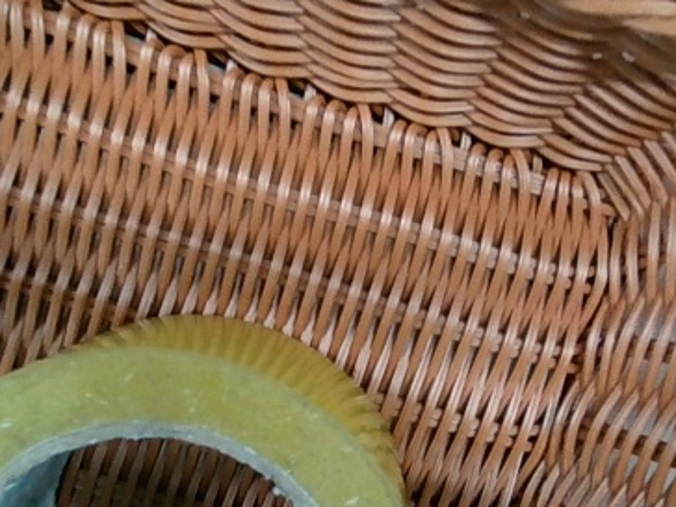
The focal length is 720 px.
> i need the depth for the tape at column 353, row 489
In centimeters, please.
12.9 centimeters
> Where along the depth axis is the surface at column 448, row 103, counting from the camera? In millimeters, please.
171 millimeters
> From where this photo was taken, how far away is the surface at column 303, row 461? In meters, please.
0.129 meters
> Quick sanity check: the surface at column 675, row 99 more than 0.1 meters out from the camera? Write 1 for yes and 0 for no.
1
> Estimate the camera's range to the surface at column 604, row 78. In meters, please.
0.147 meters
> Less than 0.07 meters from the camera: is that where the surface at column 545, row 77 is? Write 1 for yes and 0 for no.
0
